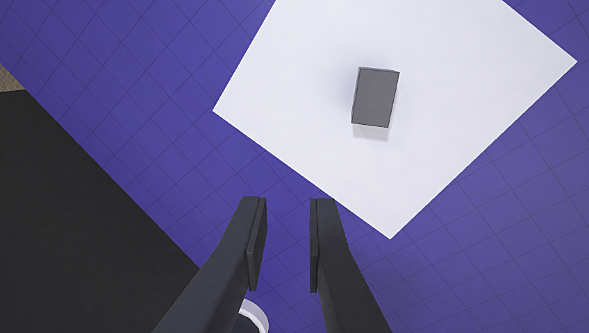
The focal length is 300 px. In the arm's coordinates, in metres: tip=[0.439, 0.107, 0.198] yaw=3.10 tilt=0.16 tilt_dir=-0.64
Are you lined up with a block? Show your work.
Block: pixel (374, 96)
Spot straight below the gripper: (329, 110)
Offset right in the picture ≈ 0.040 m
Offset up in the picture ≈ 0.021 m
Picture right, in the arm's axes = (cos(yaw), sin(yaw)) = (cos(3.10), sin(3.10)) = (-0.999, 0.042)
Picture up, in the arm's axes = (-sin(yaw), cos(yaw)) = (-0.042, -0.999)
Move = offset right × picture right + offset up × picture up = 0.040 × (-0.999, 0.042) + 0.021 × (-0.042, -0.999) = (-0.041, -0.019) m
New position = tip + move = (0.439, 0.107) + (-0.041, -0.019) = (0.398, 0.088) m
Distance to move = √((-0.041)² + (-0.019)²) = 0.045 m
Lined up (within 0.02 m)? 0.045 ≥ 0.02, so no
